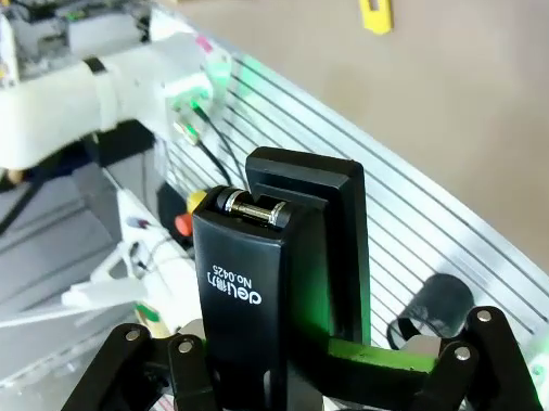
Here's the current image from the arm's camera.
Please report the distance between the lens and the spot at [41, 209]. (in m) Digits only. 3.64
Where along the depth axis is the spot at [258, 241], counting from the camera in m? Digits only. 0.09
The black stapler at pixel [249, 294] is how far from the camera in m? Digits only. 0.09
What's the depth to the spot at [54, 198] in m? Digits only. 3.77
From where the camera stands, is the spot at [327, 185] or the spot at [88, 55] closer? spot at [327, 185]
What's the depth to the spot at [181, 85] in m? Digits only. 0.61
